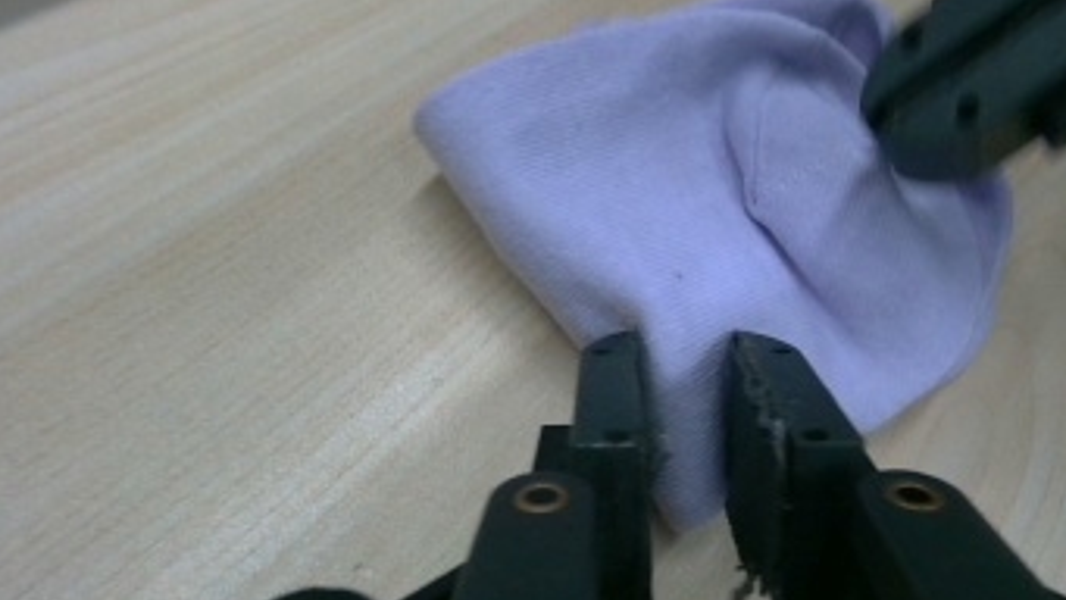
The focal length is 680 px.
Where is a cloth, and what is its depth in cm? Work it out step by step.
Pixel: (683, 195)
Endpoints: (621, 19), (882, 424)
Size in the image = sqrt((882 - 621)**2 + (424 - 19)**2) = 482 px
Actual size ~ 7.5 cm
Distance from the camera = focal length * actual size / size in the image = 680 * 7.5 / 482 = 10.6 cm
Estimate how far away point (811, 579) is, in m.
0.071
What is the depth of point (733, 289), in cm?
9.9
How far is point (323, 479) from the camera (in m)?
0.101
